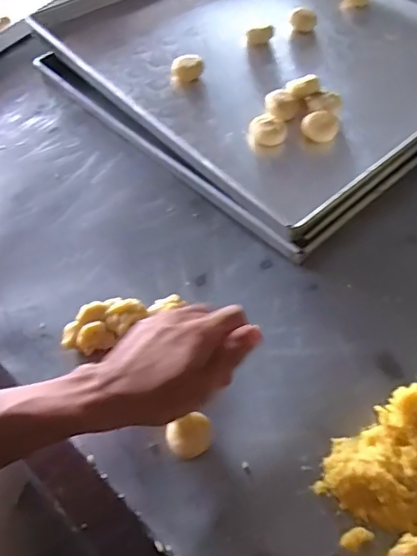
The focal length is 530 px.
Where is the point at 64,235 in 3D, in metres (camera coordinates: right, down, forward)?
(-0.164, -0.049, 0.590)

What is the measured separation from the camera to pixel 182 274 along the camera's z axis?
0.55 m

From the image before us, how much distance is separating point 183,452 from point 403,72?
0.54 metres

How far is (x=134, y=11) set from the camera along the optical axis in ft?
2.58

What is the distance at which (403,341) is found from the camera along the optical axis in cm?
50.5

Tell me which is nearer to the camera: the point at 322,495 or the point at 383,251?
the point at 322,495

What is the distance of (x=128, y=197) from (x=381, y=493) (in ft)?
1.32

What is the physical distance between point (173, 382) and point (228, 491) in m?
0.11

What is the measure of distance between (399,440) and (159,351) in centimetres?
19.6

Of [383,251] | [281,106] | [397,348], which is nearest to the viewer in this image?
[397,348]

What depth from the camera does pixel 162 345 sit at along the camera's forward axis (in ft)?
1.28

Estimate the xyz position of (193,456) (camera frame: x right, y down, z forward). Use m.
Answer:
(-0.012, 0.142, 0.430)

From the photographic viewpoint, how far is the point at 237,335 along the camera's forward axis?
1.315 feet

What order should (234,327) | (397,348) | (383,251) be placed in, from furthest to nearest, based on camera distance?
(383,251) → (397,348) → (234,327)

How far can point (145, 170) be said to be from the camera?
2.091ft

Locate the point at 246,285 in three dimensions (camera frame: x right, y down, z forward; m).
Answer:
(0.039, 0.006, 0.543)

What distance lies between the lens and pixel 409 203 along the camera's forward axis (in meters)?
0.58

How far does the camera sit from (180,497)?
0.42 meters

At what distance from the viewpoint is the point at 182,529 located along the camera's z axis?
0.41 meters

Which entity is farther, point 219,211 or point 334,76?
point 334,76

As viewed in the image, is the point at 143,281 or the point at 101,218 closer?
the point at 143,281

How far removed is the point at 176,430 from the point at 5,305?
22.6 cm

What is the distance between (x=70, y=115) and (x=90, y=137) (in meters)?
0.06
